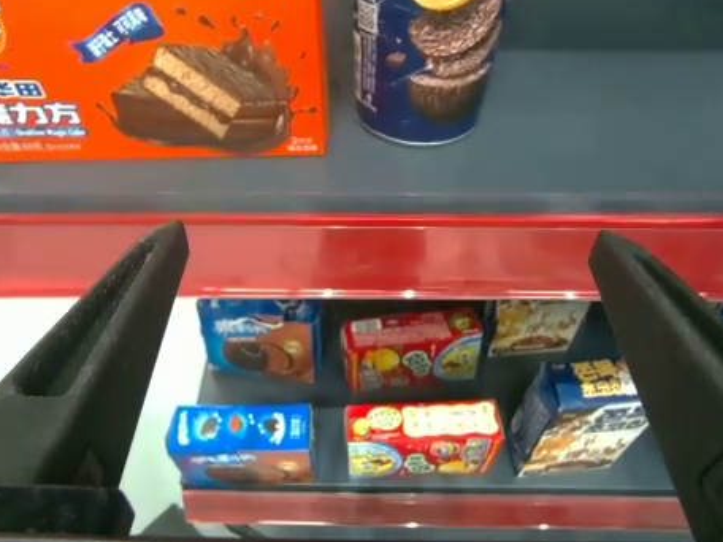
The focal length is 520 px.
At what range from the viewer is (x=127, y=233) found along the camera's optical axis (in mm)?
229

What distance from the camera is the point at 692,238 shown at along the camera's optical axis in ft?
0.758

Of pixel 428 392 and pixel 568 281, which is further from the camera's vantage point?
pixel 428 392

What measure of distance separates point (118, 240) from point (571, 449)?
448 mm

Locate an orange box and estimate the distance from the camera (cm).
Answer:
(126, 70), 21.3 cm

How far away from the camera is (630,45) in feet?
1.053

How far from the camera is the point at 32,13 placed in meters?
0.195

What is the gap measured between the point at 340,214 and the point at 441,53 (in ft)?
0.263

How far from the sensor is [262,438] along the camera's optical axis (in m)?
0.474

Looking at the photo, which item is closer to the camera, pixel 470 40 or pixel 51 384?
pixel 51 384

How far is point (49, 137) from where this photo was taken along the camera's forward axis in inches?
9.31

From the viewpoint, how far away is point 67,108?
0.226 metres

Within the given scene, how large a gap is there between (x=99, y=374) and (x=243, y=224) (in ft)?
0.486

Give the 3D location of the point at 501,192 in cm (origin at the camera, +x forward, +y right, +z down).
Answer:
(23.3, 6.2, -3.5)

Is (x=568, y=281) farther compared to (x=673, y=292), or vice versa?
(x=568, y=281)

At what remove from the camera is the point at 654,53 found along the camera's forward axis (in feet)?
1.036

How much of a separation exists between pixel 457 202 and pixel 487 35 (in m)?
0.070

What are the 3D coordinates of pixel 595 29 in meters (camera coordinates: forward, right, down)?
(0.334, 0.149, -0.154)

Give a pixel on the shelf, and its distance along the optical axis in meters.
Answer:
(665, 125), 0.268 meters
